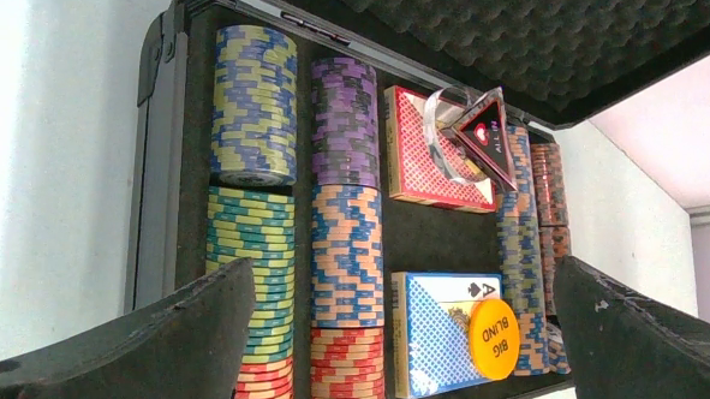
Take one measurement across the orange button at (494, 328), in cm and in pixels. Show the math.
Actual size: about 4.8 cm
Opposite edges: (494, 299), (494, 380)
Size in the image = 380 - 299 = 81 px
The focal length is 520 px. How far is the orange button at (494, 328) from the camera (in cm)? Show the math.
Distance = focal length * actual size / size in the image = 520 * 4.8 / 81 = 30.8 cm
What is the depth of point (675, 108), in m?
0.607
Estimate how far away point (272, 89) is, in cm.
22.4
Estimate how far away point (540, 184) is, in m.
0.400
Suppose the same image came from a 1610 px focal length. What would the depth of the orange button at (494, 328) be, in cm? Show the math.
Distance = focal length * actual size / size in the image = 1610 * 4.8 / 81 = 95.4 cm
